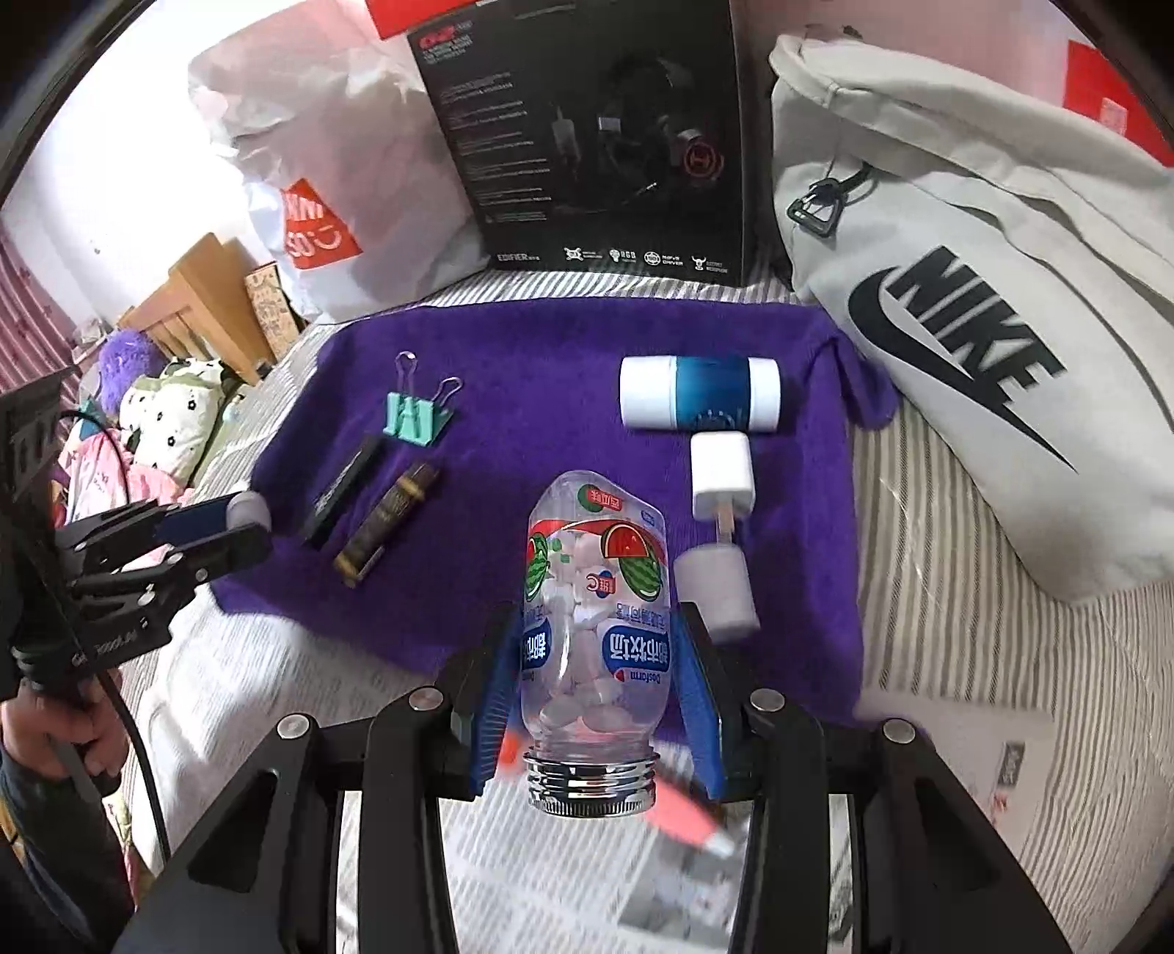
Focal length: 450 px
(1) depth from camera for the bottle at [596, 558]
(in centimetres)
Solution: 9.8 cm
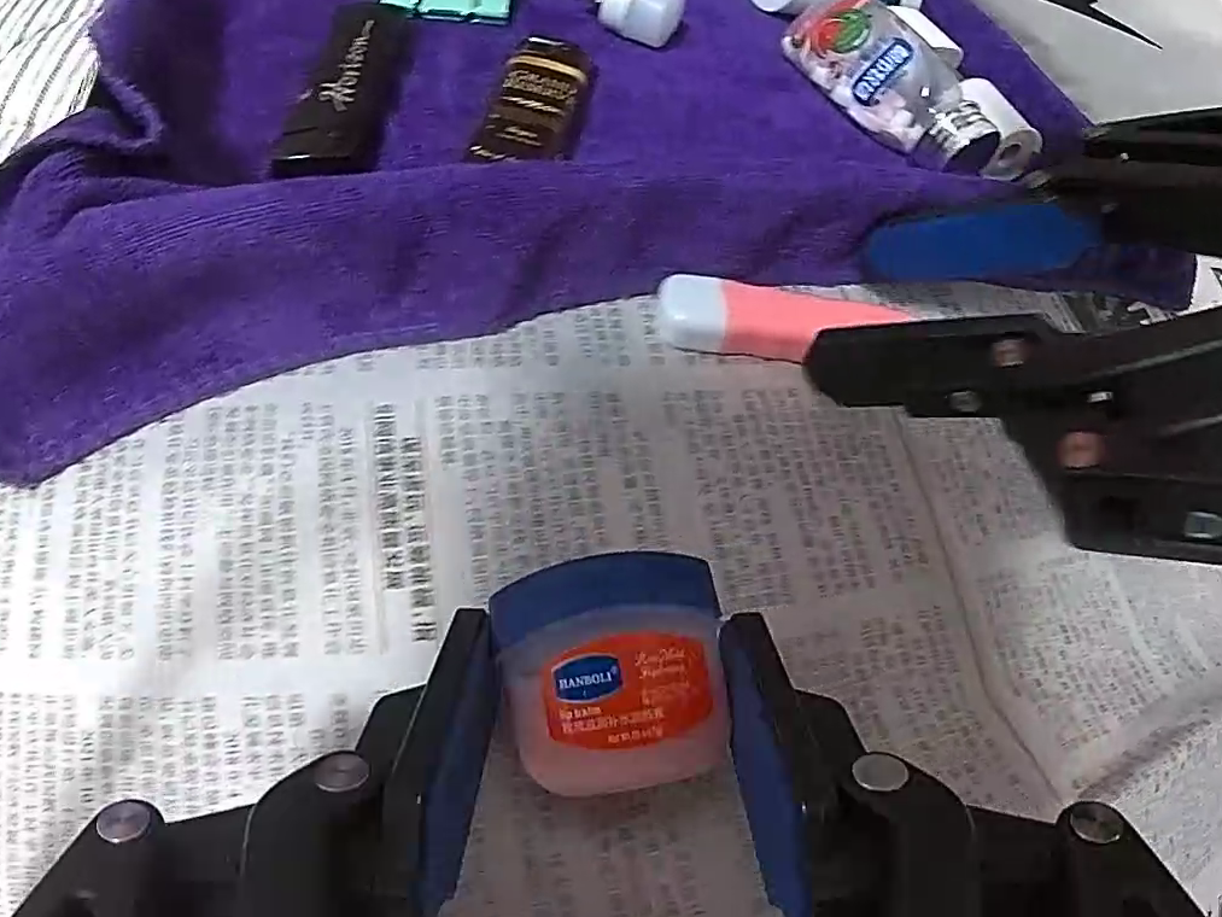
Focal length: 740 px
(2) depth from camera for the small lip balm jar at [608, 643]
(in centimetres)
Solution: 10.4 cm
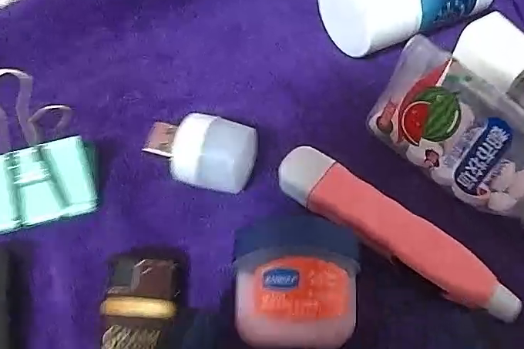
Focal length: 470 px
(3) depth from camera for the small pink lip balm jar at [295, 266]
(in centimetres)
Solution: 12.5 cm
